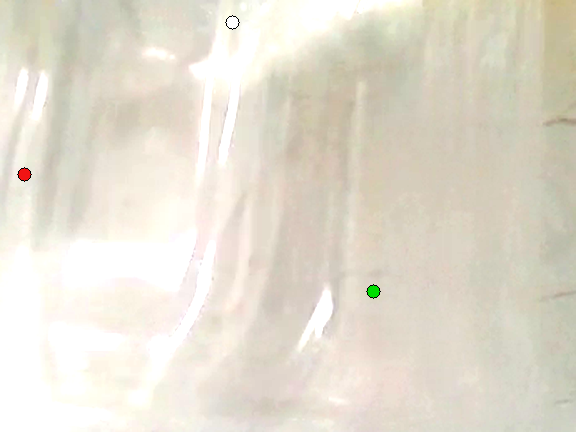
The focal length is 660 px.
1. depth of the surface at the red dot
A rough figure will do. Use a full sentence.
The camera depth at the surface at the red dot is 0.13 m.
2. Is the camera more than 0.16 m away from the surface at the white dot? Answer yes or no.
No
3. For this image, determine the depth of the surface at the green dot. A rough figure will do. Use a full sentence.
The picture puts the surface at the green dot at a depth of 0.10 m.
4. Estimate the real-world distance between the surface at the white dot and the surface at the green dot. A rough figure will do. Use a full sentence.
In the real scene, the surface at the white dot and the surface at the green dot are separated by 0.05 m, point to point.
